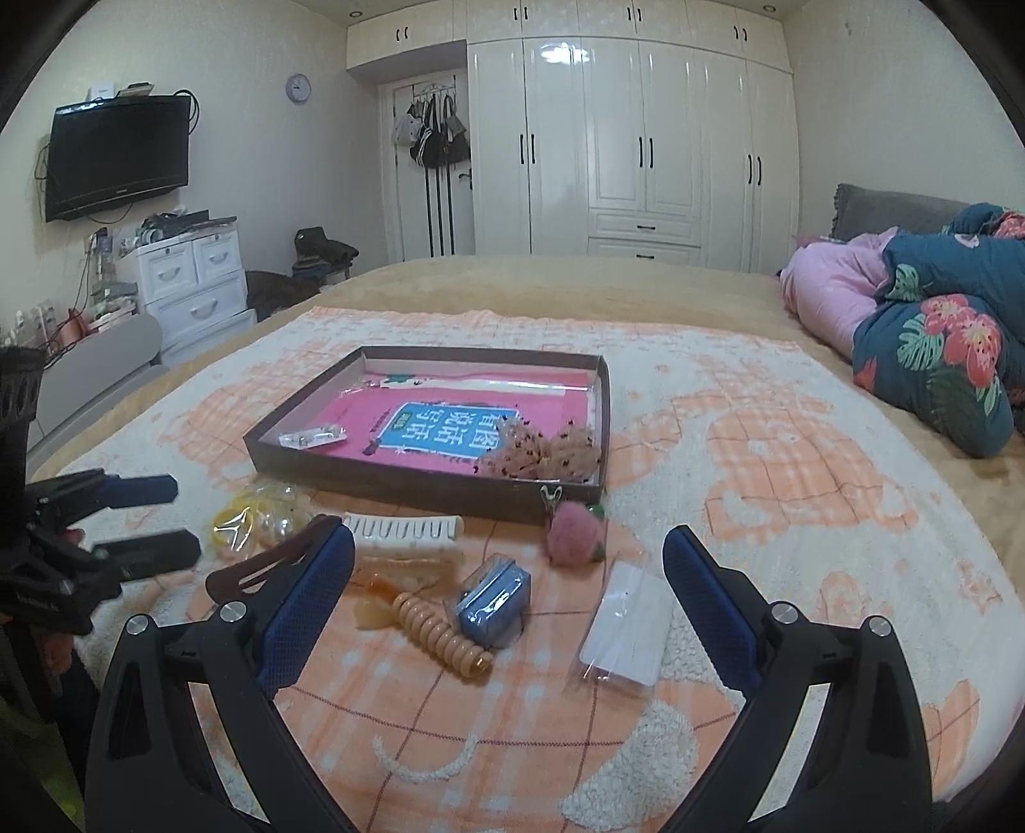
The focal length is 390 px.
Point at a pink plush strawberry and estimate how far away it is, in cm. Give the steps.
Location: (573, 534)
Edges: (546, 534), (605, 537)
Span in pixels = sqrt((605 - 546)^2 + (537 - 534)^2) = 59 px
Actual span ≈ 3.5 cm
Distance from the camera = focal length * actual span / span in pixels = 390 * 3.5 / 59 = 23.1 cm
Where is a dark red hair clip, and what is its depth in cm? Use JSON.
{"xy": [255, 571], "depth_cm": 18.5}
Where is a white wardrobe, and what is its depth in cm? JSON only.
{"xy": [641, 140], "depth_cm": 201.2}
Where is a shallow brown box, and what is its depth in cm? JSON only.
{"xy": [410, 488], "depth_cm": 26.6}
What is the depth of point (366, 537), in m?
0.20
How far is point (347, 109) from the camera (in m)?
2.17
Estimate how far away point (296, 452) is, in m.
0.27
